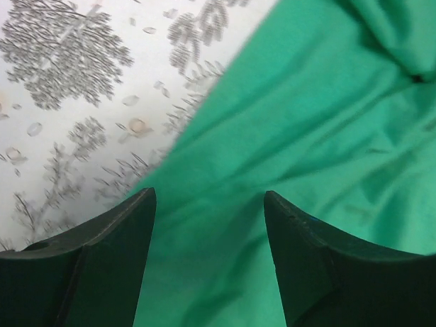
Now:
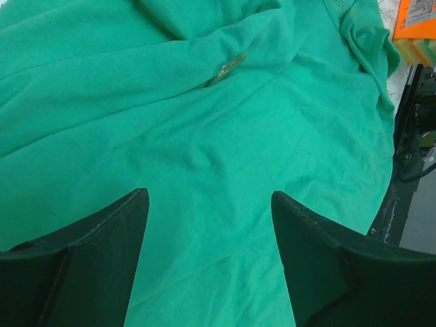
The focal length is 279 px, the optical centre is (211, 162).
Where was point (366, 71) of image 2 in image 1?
out of view
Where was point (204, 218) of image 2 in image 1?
hidden
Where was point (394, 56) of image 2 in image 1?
out of view
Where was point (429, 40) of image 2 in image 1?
out of view
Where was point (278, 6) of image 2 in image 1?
out of view
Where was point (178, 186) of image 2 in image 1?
hidden
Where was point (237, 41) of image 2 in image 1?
out of view
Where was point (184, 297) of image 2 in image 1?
out of view
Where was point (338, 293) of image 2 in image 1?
on the gripper
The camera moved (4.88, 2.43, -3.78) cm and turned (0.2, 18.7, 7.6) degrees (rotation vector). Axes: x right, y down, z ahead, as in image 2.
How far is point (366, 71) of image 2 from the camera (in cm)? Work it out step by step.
In image 1: out of view, so can't triangulate
Depth ≈ 37.7 cm
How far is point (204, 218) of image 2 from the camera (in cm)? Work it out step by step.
In image 1: hidden, so can't triangulate
Depth ≈ 25.0 cm
